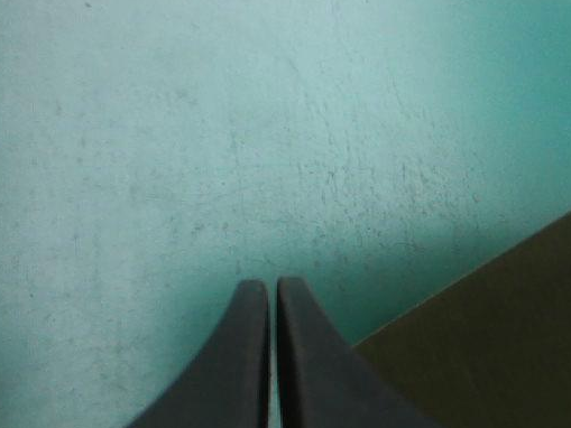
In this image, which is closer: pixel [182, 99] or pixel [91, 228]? pixel [91, 228]
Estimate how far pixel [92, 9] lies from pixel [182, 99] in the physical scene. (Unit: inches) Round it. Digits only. 3
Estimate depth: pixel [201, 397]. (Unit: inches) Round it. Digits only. 3
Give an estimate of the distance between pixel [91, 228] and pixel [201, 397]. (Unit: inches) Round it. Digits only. 9
